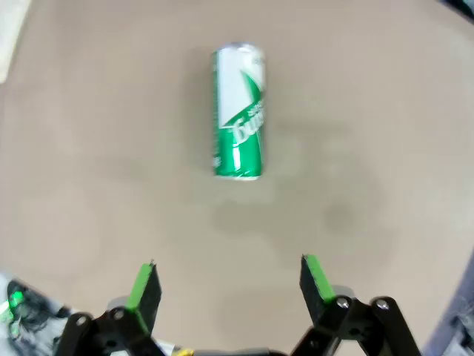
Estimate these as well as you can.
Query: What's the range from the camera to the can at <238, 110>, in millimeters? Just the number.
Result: 241
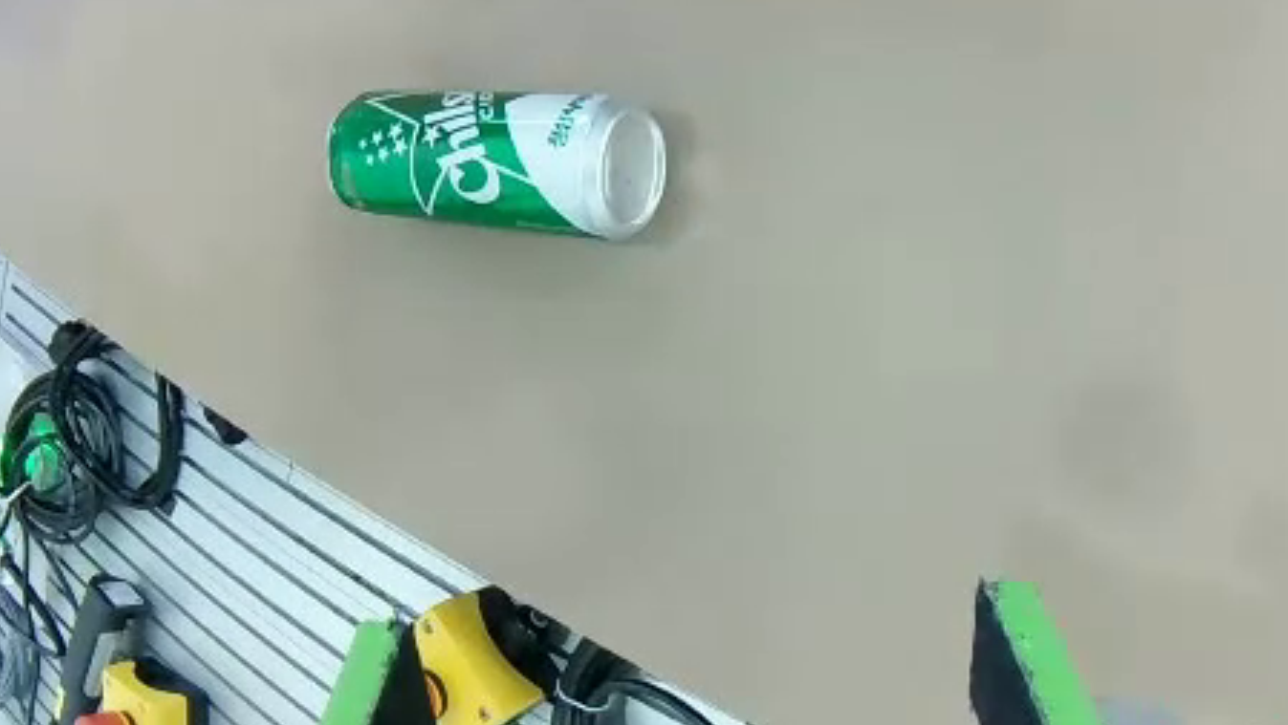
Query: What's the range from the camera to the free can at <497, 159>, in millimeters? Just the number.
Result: 359
